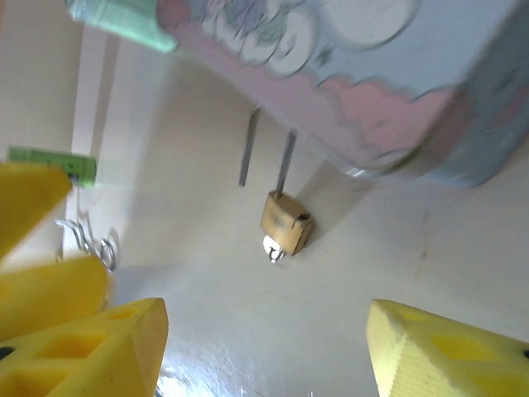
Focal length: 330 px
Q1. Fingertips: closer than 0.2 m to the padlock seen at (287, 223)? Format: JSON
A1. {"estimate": true}

